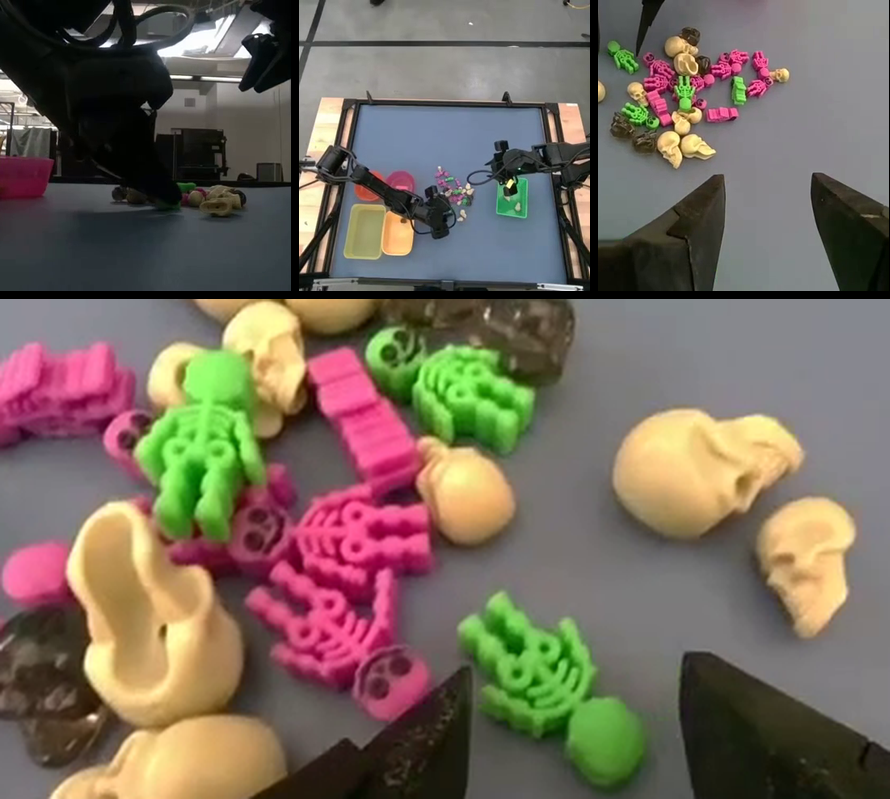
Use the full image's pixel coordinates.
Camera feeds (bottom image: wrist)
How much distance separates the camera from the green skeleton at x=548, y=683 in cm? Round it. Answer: 10 cm
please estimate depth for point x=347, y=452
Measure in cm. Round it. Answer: 13 cm
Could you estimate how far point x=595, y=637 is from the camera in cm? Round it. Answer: 12 cm
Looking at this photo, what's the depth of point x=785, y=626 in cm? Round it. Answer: 12 cm
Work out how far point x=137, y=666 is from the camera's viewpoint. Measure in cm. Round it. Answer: 10 cm
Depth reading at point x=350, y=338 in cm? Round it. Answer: 15 cm
